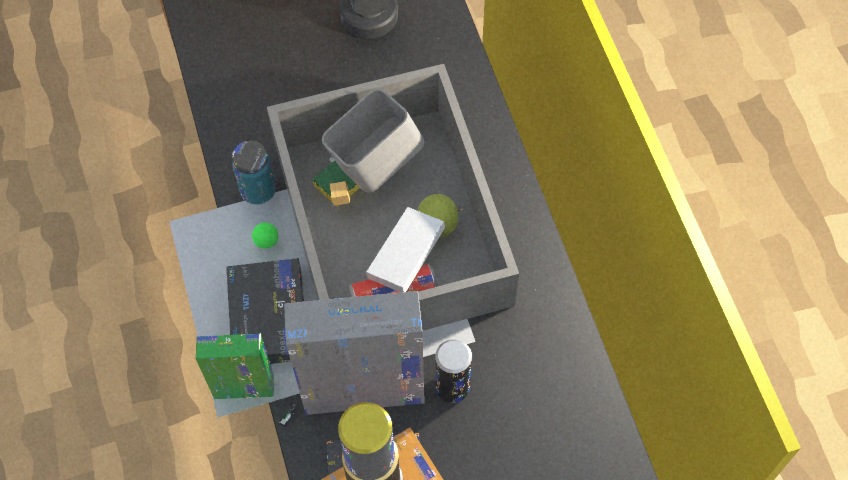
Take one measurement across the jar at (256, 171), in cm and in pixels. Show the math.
Real size ≈ 5.7 cm
Endpoints: (236, 177), (271, 167)
Size in the image = sqrt((271 - 236)^2 + (177 - 167)^2) = 36 px
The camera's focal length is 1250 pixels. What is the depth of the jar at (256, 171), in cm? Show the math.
Distance from the camera = focal length * real size / size in the image = 1250 * 5.7 / 36 = 197.9 cm
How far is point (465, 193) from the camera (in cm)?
209.0
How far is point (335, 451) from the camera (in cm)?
188.3
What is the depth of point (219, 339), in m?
1.79
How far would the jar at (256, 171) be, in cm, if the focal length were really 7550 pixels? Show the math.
Distance from the camera = focal length * real size / size in the image = 7550 * 5.7 / 36 = 1195.4 cm
